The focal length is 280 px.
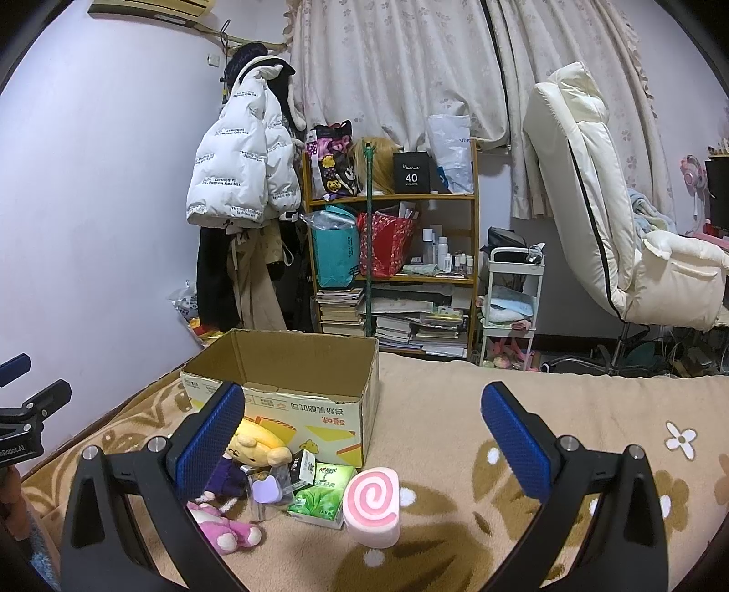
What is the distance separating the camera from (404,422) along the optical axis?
37.8 cm

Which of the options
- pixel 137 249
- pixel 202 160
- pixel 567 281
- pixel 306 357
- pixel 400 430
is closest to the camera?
pixel 400 430

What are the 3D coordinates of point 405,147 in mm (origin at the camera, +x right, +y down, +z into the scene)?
(175, -653, 1046)

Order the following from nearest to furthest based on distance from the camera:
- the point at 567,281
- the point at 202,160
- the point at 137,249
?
the point at 202,160, the point at 137,249, the point at 567,281

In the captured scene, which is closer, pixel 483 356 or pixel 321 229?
pixel 483 356

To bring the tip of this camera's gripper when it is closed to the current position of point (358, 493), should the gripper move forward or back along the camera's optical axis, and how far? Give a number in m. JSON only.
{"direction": "forward", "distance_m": 0.092}

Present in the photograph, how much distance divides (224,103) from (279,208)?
0.90 metres

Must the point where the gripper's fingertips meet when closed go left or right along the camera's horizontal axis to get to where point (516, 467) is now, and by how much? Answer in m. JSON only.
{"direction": "right", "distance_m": 0.048}

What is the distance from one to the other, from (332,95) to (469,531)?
5.101 feet

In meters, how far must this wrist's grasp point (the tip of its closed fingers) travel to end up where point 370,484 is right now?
0.17

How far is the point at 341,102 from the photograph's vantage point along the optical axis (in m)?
1.09

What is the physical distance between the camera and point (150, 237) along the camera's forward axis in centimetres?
96.3

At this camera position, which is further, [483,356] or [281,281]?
[281,281]

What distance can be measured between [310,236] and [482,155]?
861 millimetres

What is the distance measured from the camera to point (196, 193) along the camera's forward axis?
0.75m

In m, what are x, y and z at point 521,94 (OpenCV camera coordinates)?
(0.674, -0.893, 0.813)

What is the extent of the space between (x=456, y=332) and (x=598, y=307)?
32.24 inches

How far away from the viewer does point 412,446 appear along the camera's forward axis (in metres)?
0.33

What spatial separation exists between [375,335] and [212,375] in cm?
89.3

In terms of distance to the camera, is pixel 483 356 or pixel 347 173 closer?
pixel 483 356

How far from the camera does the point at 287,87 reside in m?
1.00

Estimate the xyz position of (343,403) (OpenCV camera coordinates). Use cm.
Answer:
(-2.0, 10.0, 26.4)

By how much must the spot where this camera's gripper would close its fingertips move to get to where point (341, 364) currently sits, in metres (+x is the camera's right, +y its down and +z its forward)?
(-0.036, 0.057, 0.284)

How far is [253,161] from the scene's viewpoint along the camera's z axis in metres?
0.84

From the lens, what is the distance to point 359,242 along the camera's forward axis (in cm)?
111.5

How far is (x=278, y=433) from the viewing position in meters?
0.30

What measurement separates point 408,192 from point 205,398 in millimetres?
961
